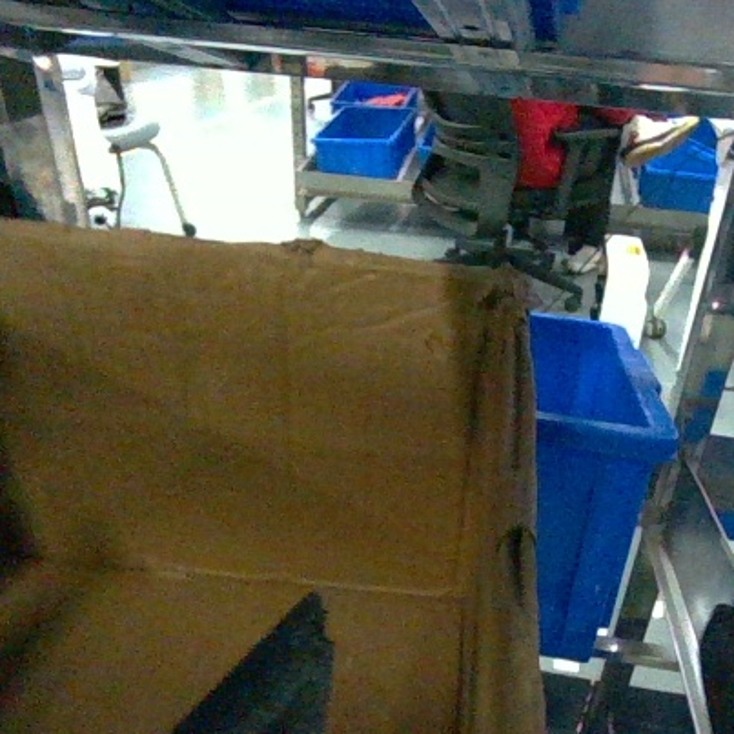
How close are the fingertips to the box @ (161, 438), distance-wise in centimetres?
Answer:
30 cm
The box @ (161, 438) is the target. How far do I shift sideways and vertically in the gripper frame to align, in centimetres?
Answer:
left by 15 cm, then down by 10 cm
